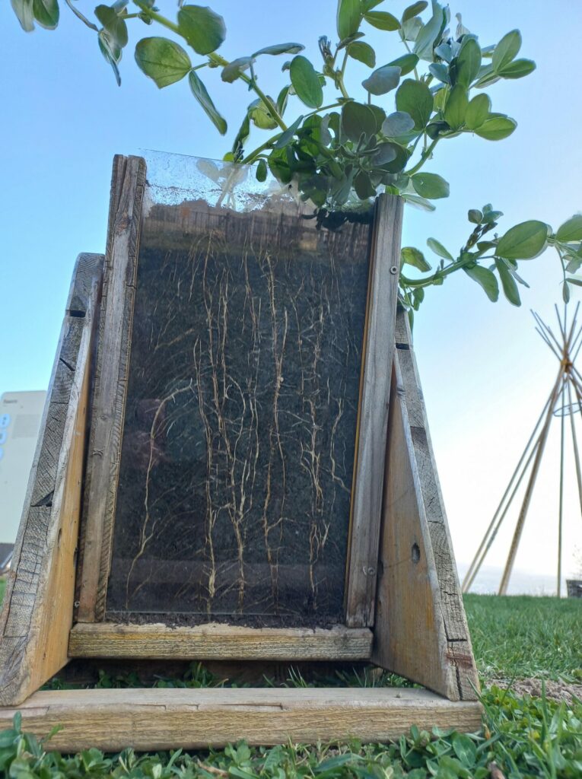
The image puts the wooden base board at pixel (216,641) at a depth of 37.4 in.
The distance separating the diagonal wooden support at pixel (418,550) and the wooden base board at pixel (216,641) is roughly 8.6 in.
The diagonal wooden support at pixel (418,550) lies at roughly 35.8 in from the camera.
